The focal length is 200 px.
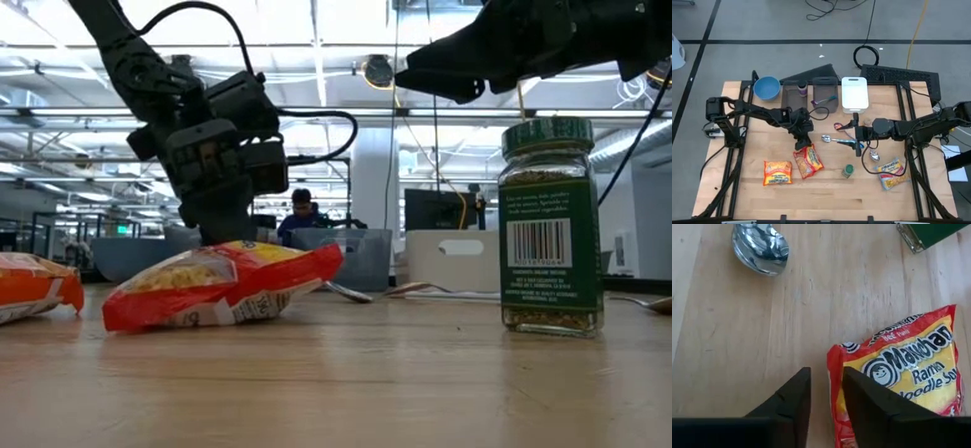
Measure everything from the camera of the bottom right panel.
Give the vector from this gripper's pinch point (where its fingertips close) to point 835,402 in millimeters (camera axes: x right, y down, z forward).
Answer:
(6, 16, 2)

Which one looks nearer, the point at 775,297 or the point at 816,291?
the point at 775,297

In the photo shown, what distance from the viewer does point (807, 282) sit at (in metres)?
0.150

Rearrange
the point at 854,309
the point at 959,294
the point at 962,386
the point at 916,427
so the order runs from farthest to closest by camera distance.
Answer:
the point at 959,294
the point at 962,386
the point at 854,309
the point at 916,427

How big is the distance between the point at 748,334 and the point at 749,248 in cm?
4.8

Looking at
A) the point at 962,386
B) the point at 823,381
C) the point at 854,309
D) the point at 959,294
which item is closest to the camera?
the point at 823,381

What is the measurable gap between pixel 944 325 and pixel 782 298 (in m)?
0.127

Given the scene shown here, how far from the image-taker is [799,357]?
0.134 m

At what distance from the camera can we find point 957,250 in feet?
1.039

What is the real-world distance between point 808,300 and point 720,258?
64mm

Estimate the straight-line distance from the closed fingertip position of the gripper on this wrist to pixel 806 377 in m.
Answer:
0.022

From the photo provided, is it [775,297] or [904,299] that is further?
[904,299]

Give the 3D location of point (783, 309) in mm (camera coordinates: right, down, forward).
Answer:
(-26, -17, 135)

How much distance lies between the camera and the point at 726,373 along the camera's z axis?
0.107 metres

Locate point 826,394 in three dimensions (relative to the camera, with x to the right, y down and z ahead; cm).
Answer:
(0.3, 4.0, 14.0)

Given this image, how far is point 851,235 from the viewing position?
0.189 meters

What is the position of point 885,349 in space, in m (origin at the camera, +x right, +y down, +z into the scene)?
(0.038, 0.008, 0.125)

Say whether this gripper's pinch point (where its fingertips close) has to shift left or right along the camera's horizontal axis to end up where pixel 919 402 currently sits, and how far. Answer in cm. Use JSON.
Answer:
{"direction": "right", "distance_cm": 5.8}

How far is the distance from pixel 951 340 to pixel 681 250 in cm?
19.2

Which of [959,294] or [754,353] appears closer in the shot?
[754,353]

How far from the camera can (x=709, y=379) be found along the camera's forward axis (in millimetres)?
102

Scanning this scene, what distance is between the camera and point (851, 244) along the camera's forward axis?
0.187 metres

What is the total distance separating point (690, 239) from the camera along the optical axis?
0.362ft

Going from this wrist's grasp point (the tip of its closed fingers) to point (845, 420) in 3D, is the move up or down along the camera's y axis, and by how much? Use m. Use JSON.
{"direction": "down", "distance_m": 0.027}

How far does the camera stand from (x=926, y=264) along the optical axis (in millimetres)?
255

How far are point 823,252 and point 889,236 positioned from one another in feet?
0.326

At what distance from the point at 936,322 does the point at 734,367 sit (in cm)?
15.3
